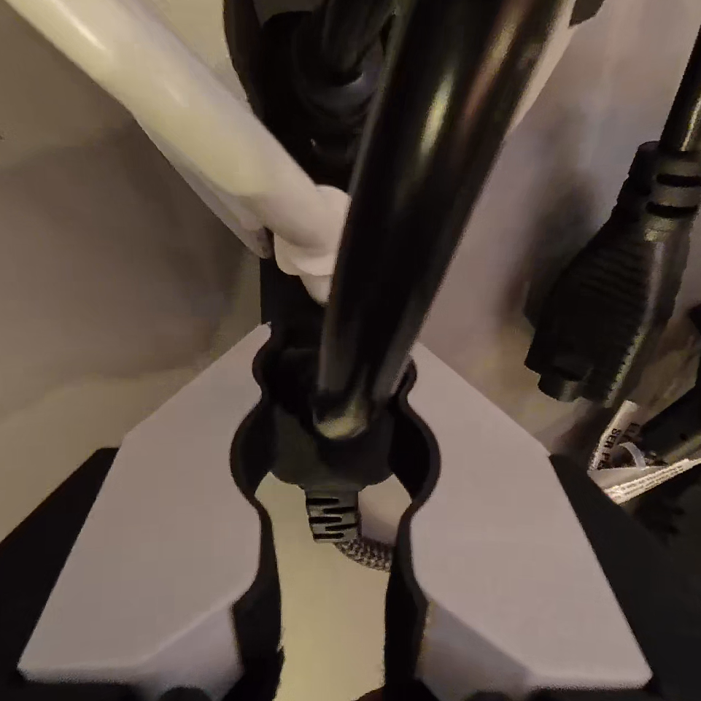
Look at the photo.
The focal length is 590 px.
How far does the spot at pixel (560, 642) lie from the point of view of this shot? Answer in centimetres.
6.5
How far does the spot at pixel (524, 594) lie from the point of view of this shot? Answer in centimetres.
7.0
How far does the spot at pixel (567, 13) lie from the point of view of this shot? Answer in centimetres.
9.1
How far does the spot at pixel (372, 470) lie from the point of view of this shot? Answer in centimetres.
13.7
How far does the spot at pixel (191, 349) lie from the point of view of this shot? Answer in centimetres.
18.0
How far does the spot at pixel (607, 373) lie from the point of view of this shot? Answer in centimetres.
15.5
